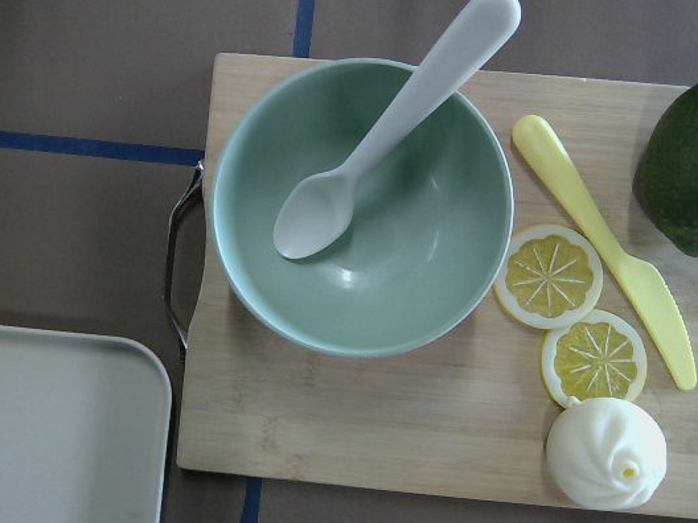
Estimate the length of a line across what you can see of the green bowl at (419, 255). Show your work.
Physical size ~ 13.6 cm
Edges: (362, 60), (362, 355)
Apparent size = 355 - 60 = 295 px
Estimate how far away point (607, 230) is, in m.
0.343
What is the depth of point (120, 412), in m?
0.362
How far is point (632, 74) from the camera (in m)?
0.357
